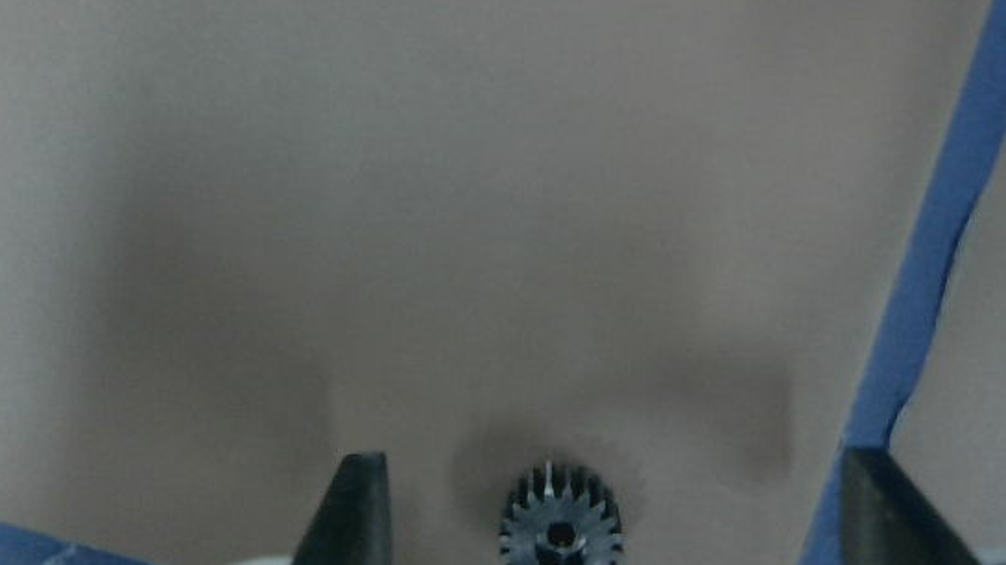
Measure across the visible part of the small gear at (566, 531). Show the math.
Actual size ~ 2.2 cm
Endpoints: (501, 531), (621, 531)
Size in pixels = 621 - 501 = 120 px
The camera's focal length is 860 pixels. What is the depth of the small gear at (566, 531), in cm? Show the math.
Depth = focal length * actual size / size in pixels = 860 * 2.2 / 120 = 15.8 cm
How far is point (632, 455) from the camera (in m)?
0.160
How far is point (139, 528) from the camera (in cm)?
16.2
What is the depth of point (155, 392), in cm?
16.0
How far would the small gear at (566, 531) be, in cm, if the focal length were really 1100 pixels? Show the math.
Depth = focal length * actual size / size in pixels = 1100 * 2.2 / 120 = 20.2 cm
